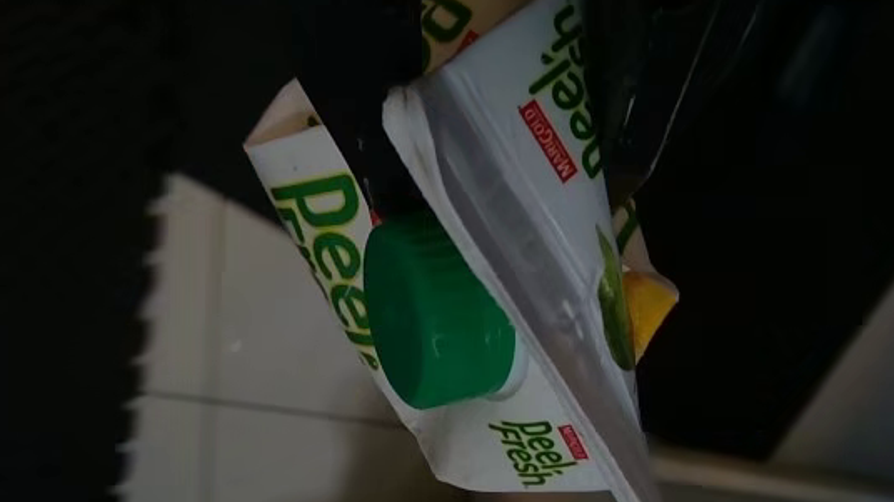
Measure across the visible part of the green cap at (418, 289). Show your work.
Real span: about 2.6 cm
Endpoints: (385, 223), (473, 399)
Span in pixels = sqrt((473 - 385)^2 + (399 - 223)^2) = 197 px
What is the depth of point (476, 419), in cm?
10.7
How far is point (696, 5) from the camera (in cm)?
6.5
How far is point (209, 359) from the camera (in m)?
0.73
